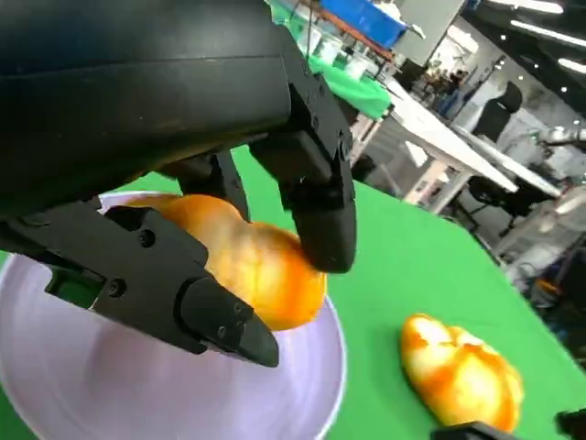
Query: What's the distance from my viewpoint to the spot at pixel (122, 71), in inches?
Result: 2.2 in
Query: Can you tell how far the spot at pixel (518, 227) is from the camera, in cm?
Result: 297.3 cm
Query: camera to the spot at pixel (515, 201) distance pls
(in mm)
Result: 2907 mm
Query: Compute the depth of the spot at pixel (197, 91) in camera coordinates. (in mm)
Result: 67 mm
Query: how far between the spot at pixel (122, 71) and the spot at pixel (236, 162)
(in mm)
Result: 378 mm
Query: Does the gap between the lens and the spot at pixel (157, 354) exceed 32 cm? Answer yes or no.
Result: No
